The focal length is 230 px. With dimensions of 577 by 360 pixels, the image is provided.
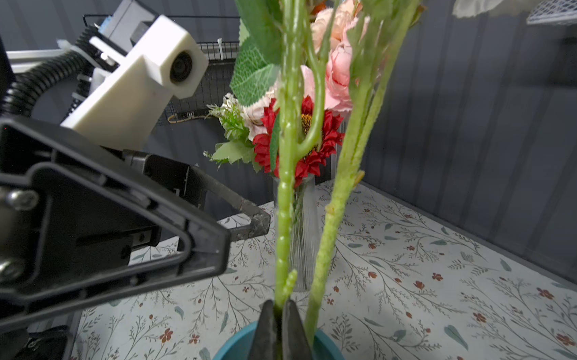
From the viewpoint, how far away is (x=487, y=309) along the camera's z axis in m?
0.35

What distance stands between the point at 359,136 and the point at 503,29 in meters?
0.50

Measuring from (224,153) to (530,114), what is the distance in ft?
1.66

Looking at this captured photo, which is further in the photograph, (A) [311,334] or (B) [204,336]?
(B) [204,336]

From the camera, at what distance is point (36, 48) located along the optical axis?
0.38 metres

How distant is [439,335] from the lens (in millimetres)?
323

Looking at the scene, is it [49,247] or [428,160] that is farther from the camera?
[428,160]

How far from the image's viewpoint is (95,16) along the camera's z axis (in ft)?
1.30

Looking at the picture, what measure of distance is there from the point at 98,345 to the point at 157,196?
0.42 metres

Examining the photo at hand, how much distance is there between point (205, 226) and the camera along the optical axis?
7.8 cm

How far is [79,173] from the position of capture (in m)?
0.07

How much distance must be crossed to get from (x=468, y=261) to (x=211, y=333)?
0.47m

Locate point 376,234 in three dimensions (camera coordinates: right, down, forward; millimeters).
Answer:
(193, 114, 513)

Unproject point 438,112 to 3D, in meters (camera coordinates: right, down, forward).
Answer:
(0.332, -0.141, 0.520)

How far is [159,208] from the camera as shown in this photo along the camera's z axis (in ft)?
0.26

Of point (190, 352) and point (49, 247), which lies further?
point (190, 352)

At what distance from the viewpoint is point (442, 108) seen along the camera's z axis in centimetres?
51.2

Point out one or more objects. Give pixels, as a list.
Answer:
- clear glass vase [302,239]
